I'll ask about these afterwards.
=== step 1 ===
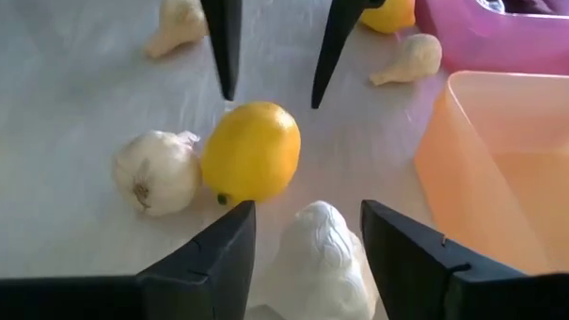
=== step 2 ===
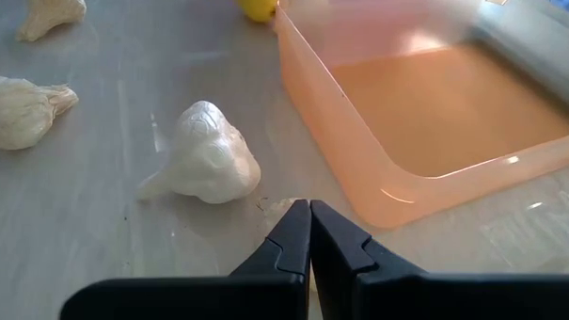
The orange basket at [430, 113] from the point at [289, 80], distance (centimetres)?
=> 12.8
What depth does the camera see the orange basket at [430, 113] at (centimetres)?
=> 26.9
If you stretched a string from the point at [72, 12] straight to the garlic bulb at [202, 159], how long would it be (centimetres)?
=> 25.1
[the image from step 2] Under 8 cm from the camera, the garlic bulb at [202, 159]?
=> no
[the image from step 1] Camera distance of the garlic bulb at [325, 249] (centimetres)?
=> 12.7
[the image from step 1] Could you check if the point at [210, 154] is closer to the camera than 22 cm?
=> yes
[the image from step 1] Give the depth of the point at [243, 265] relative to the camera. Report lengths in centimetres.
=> 8.3
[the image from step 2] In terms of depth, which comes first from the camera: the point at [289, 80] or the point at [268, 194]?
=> point at [268, 194]
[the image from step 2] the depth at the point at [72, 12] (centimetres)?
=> 29.1
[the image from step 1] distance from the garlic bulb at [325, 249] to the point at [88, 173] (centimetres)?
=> 16.1
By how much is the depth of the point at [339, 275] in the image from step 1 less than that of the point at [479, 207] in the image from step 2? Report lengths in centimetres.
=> 8.9
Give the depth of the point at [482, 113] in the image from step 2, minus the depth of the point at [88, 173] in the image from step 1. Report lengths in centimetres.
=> 8.1
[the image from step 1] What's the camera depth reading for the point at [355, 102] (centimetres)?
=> 26.2
